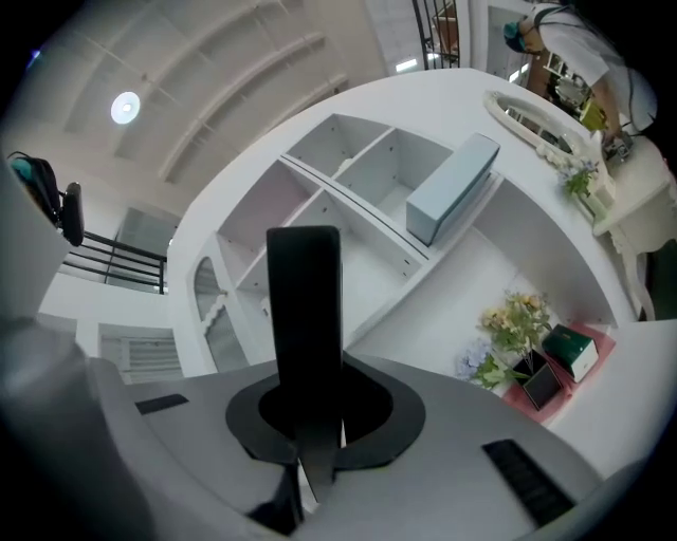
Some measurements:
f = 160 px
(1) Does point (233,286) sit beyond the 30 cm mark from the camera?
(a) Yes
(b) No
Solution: (a)
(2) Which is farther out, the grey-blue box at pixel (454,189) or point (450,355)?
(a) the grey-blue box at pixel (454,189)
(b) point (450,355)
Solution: (b)
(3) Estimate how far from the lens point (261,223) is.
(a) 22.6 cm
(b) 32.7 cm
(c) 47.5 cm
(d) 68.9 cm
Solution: (d)
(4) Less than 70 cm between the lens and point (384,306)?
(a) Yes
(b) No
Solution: (a)
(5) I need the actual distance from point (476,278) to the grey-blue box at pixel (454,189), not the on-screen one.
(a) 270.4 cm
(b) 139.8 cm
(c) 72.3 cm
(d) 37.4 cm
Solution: (d)
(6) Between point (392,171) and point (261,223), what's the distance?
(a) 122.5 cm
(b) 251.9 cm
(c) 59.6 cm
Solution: (c)
